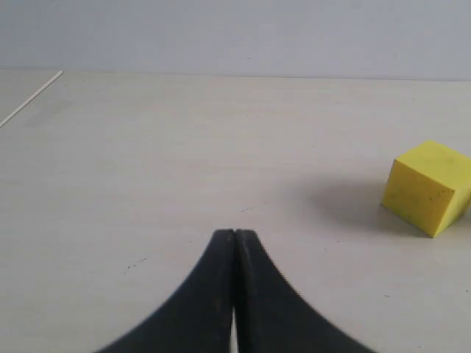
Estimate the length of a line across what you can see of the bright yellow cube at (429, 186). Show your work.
True span ≈ 8.4 cm
Opposite edges: (407, 221), (453, 150)
Span in pixels = √((453 - 407)² + (221 - 150)²) = 85 px
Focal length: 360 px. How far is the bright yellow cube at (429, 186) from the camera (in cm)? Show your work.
Distance = focal length · true span / span in pixels = 360 · 8.4 / 85 = 35.6 cm
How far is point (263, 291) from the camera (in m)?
0.080
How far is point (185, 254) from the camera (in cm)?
33.4
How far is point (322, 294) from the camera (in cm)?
30.1
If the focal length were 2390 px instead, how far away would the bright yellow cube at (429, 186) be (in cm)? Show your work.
Distance = focal length · true span / span in pixels = 2390 · 8.4 / 85 = 236.2 cm
